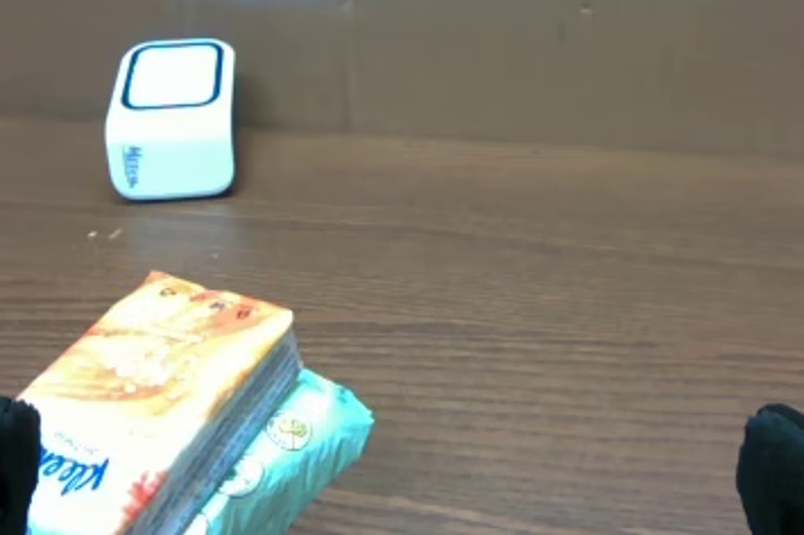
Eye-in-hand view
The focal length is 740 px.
1. how far is the pale green plastic packet off the gripper centerline, left or right? Tell me briefly.
I'd say 2.4 cm to the left.
2. find the forward offset of the pale green plastic packet from the fingertips along the approach axis
Tell me briefly.
Close to 7.6 cm.
3. In the gripper frame, how far must I translate up or down so I'm aligned with the pale green plastic packet? Tell me briefly.
Roughly 7.8 cm down.
